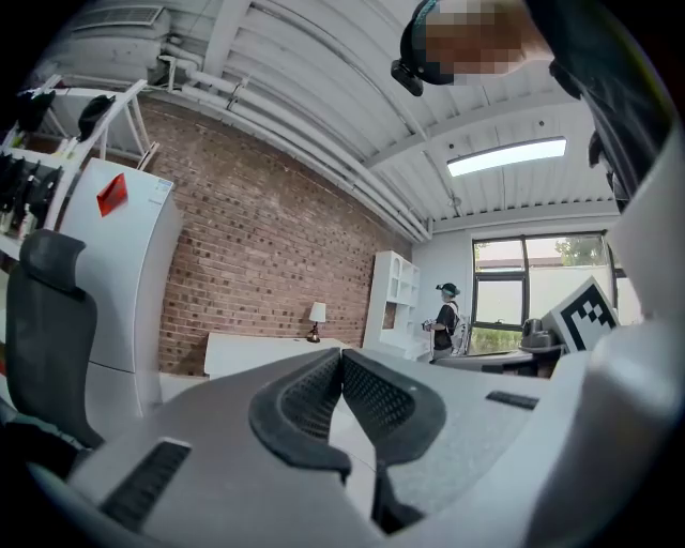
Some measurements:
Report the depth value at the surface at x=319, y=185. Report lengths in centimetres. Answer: 165.8
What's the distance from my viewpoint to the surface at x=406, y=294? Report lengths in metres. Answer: 2.334
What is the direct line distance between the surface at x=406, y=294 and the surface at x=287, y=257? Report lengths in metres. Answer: 1.827
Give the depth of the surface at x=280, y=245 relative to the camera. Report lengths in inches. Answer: 54.4
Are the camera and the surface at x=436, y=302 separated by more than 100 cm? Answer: yes
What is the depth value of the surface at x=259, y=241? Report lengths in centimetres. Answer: 125.5
